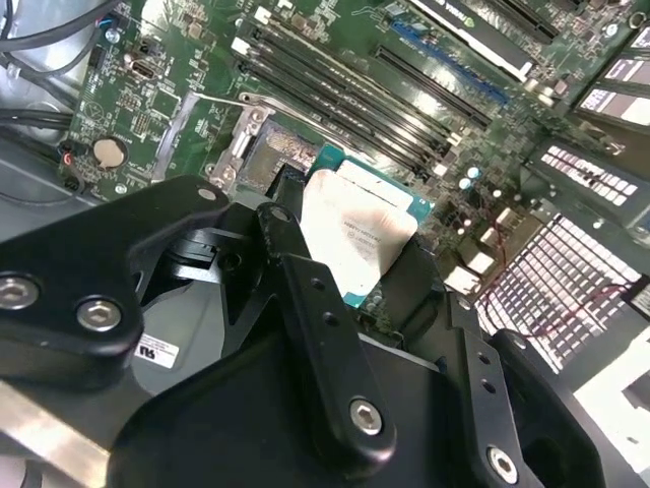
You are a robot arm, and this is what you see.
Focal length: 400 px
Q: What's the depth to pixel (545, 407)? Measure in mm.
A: Close to 99 millimetres.
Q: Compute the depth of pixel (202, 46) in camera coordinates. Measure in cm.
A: Roughly 25.2 centimetres from the viewpoint.
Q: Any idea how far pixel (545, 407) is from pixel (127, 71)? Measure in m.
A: Just about 0.285 metres.
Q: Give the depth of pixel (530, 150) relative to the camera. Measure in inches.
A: 11.2 inches from the camera.
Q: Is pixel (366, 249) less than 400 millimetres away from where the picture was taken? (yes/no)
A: Yes.
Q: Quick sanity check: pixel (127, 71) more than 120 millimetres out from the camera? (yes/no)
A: Yes.
